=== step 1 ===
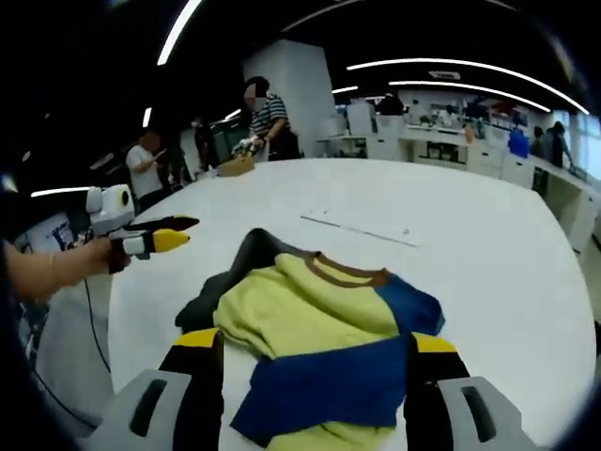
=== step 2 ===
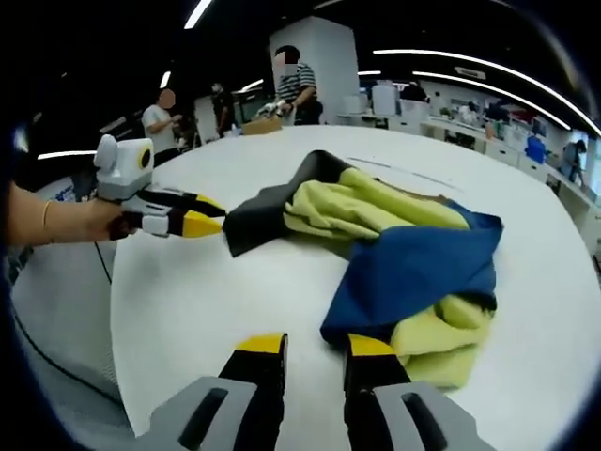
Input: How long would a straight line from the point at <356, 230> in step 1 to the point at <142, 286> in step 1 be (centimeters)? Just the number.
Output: 53
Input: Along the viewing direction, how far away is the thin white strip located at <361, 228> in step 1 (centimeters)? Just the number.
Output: 38
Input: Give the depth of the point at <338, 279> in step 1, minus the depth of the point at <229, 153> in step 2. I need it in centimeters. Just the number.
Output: -47
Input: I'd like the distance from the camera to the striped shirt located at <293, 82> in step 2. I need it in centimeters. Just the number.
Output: 128
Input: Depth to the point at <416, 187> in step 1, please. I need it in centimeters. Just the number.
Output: 50
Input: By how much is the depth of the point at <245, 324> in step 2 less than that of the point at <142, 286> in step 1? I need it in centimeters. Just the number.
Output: 22
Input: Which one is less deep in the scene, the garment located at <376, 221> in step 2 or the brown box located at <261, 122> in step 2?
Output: garment
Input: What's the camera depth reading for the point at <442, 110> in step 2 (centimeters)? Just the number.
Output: 323
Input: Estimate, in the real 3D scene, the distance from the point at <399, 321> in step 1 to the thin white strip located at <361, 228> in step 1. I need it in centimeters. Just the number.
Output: 22
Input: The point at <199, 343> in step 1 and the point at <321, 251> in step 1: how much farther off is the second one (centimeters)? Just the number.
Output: 27
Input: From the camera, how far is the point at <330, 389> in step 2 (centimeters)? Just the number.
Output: 10
